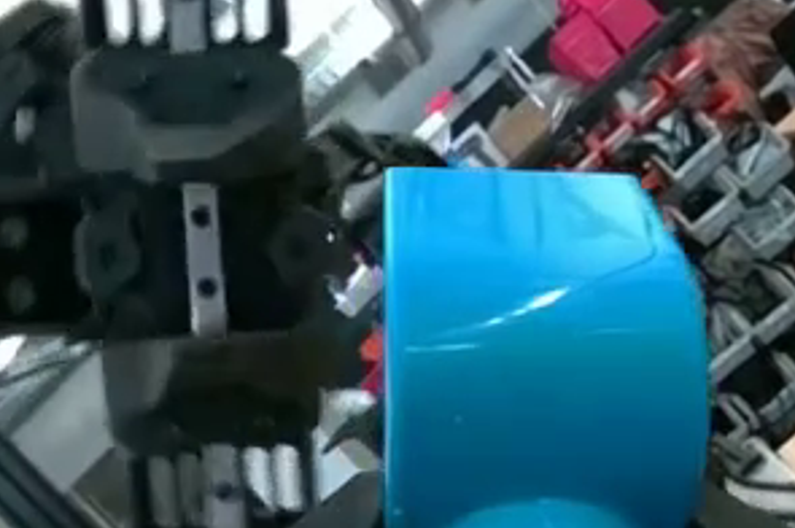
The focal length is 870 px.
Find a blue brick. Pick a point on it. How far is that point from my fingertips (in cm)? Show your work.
Where the fingertips would meet: at (514, 505), depth ≈ 10.9 cm
Blue brick: at (521, 513), depth ≈ 8.2 cm
Forward = object depth − fingertip depth = 8.2 − 10.9 = -2.7 cm
Right of the fingertips ≈ -0.2 cm
Down from the fingertips ≈ -0.4 cm
Distance = √(forward² + right² + down²) = √((-2.7)² + (-0.2)² + (-0.4)²) = 2.7 cm
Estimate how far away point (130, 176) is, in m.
0.235
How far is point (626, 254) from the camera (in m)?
0.089
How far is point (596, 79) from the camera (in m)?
2.178
